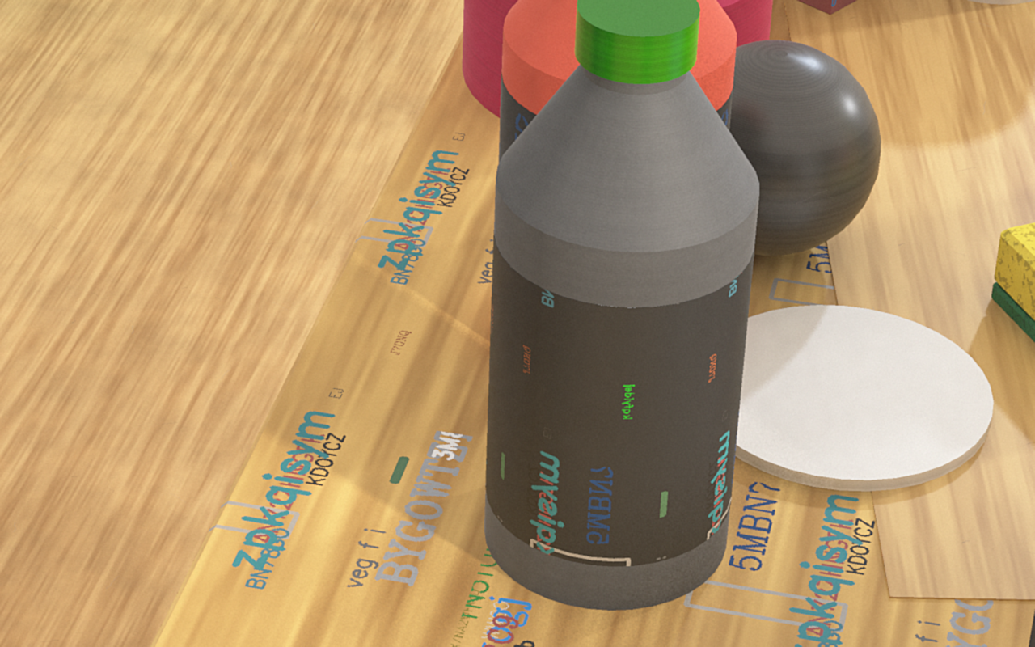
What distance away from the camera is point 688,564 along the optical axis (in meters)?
0.770

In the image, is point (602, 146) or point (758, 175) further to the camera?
point (758, 175)

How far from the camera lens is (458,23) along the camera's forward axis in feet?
8.581

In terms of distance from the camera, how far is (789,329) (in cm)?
87.3

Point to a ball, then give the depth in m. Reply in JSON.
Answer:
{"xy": [803, 142], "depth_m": 0.870}

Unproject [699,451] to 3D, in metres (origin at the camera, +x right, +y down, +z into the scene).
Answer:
(0.047, 0.033, 0.749)

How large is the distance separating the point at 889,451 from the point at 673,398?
0.113 m

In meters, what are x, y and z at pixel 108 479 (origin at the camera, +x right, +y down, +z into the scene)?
(-0.288, 0.110, 2.046)

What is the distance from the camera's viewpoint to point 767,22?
0.980m

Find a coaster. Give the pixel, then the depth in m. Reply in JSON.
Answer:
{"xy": [857, 399], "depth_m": 0.844}

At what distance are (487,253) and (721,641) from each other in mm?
194

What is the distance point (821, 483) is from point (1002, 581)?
60mm

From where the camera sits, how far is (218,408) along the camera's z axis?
6.955 ft

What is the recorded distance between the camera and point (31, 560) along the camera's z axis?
196.9 centimetres

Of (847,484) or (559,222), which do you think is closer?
(559,222)

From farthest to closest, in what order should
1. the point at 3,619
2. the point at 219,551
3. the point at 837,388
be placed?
the point at 3,619
the point at 837,388
the point at 219,551

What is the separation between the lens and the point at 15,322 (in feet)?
7.226

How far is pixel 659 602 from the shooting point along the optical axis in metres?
0.772

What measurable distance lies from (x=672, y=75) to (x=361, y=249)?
0.229m
